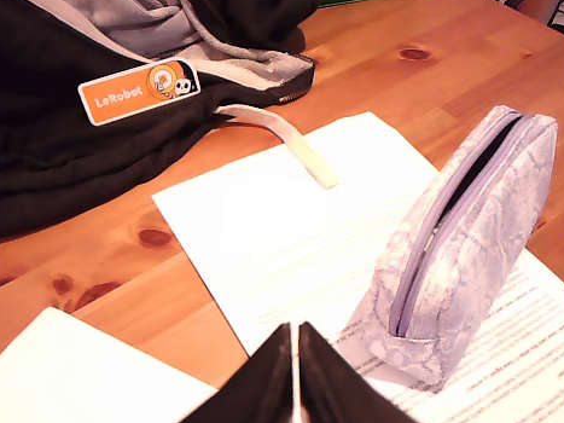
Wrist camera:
the orange tag at (138, 90) depth estimate = 46.7 cm
the spot at (374, 366) depth estimate = 32.4 cm
the spot at (275, 232) depth estimate = 39.1 cm
the spot at (249, 200) depth estimate = 41.1 cm
the spot at (459, 180) depth estimate = 30.2 cm
the spot at (248, 312) depth estimate = 34.5 cm
3D dist the spot at (459, 180) to the orange tag at (138, 90) = 28.8 cm
distance between the spot at (275, 232) and the spot at (304, 262) = 3.3 cm
